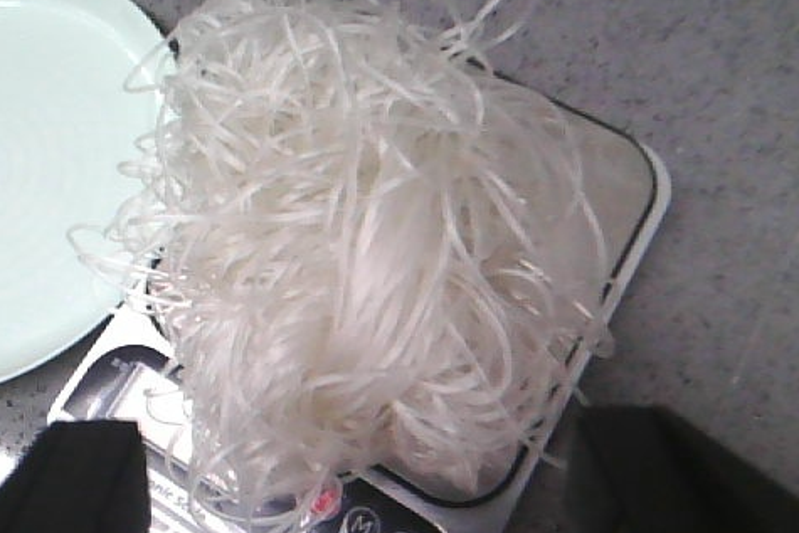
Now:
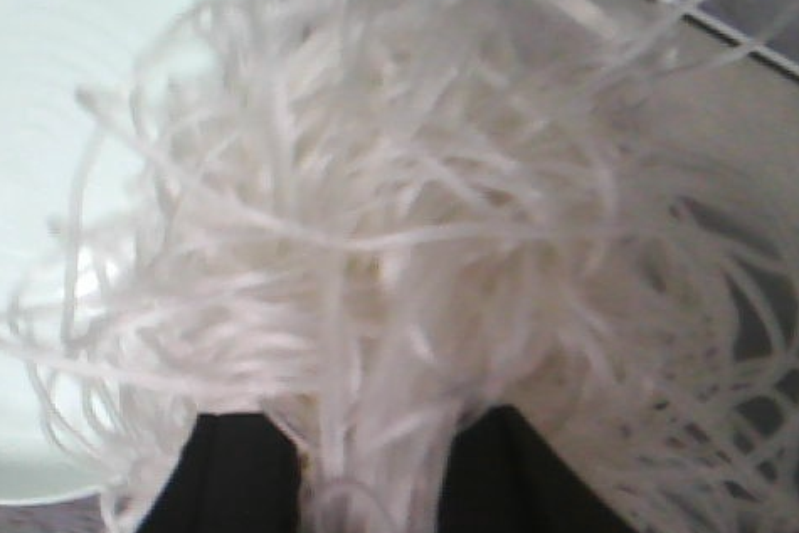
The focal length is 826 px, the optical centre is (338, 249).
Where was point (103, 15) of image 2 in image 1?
[58, 69]
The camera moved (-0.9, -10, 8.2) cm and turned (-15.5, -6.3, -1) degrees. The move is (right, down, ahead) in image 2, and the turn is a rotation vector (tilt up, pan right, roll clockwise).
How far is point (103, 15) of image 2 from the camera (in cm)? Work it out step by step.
In image 1: (58, 69)
Lens distortion: small
Without the rotation = (58, 69) rotated by (15.5, 6.3, 1) degrees = (139, -181)
Shift in y = -181 − 15 = -196 px
Pixels from centre = -181 − 249 = -430 px
Depth = (focal length × move down − pixels from centre × move ahead) ÷ shift = (826 × (-10) − (-430) × 8.2) ÷ (-196) = (-8260 − (-3526)) ÷ (-196) = -4734 ÷ (-196) = 24.2 cm
